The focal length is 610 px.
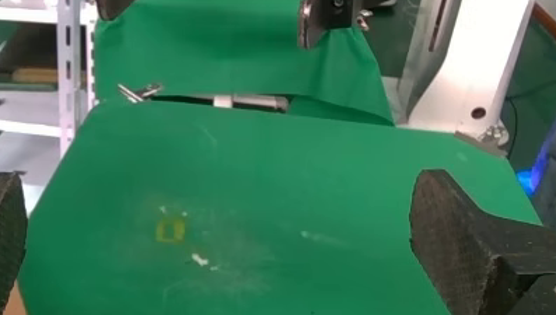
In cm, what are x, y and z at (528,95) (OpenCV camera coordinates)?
(109.7, -27.7, 293.3)

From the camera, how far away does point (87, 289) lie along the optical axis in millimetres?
574

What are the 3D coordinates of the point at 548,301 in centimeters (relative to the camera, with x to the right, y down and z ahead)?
(4.4, 2.4, 11.1)

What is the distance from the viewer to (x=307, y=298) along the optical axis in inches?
23.99

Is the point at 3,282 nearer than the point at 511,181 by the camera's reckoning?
Yes

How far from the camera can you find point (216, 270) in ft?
2.04

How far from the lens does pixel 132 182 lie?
28.32 inches

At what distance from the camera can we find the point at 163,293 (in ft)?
1.92

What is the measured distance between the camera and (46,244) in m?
0.61

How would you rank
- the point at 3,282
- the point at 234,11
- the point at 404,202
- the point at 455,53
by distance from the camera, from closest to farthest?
the point at 3,282 < the point at 404,202 < the point at 234,11 < the point at 455,53

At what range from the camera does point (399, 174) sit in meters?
0.81

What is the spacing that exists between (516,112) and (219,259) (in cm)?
240.9

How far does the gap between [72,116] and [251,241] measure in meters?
0.38

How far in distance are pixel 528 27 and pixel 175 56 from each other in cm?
287.5

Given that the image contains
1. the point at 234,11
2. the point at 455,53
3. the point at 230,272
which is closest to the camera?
the point at 230,272

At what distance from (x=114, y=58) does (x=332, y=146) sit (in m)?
0.66

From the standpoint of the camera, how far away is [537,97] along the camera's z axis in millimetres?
2925

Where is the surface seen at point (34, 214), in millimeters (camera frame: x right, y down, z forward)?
(-273, 65, 651)

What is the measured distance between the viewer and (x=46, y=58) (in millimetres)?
1793

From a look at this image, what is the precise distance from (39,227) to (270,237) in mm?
253

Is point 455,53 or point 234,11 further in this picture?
point 455,53

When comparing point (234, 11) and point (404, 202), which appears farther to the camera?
point (234, 11)

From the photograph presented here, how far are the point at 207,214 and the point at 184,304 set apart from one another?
13.6 cm
